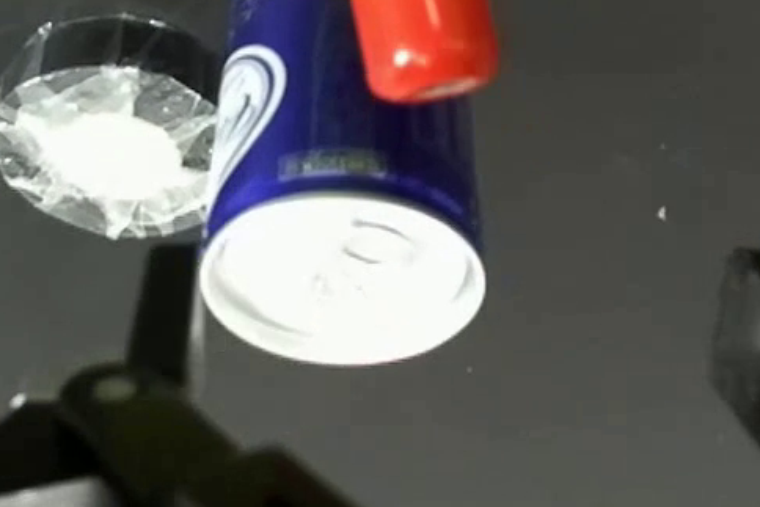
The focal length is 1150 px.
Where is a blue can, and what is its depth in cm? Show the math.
Position in the image: (344, 273)
Opposite edges: (210, 165), (474, 190)
Span in pixels = √((474 - 210)² + (190 - 165)²) = 265 px
True span ≈ 4.9 cm
Distance = focal length × true span / span in pixels = 1150 × 4.9 / 265 = 21.3 cm
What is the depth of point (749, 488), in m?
0.483
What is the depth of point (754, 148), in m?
0.328
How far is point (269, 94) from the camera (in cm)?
21.6
